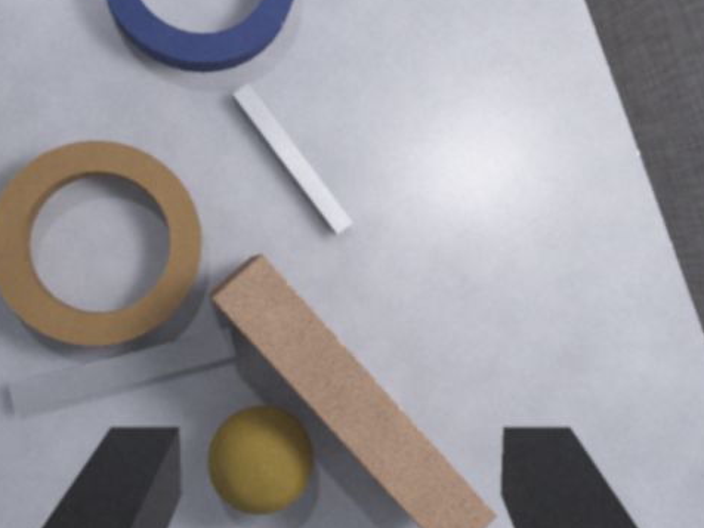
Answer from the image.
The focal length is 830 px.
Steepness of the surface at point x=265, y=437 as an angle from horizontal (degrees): 36 degrees
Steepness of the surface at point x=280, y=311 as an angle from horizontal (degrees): 0 degrees
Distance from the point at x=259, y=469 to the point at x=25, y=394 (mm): 135 mm
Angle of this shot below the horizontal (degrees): 79 degrees
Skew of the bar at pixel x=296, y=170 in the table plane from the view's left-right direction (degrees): 53 degrees
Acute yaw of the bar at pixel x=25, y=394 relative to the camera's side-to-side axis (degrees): 14 degrees
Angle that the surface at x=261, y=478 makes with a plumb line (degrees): 81 degrees
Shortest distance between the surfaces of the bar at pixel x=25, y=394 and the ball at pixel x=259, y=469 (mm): 30 mm
